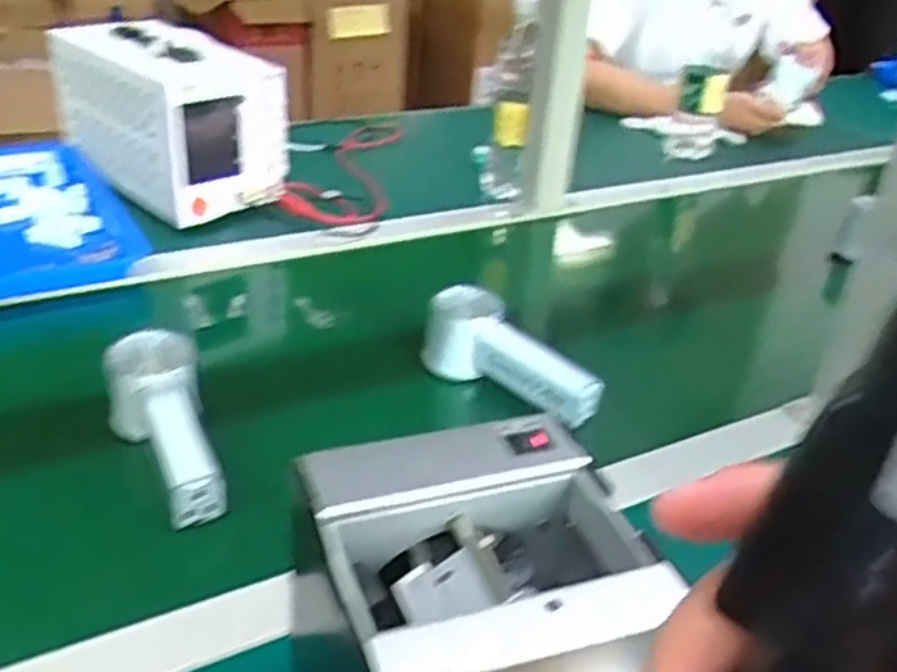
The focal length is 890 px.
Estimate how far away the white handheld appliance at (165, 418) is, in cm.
58.1
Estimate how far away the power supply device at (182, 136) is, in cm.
98.5
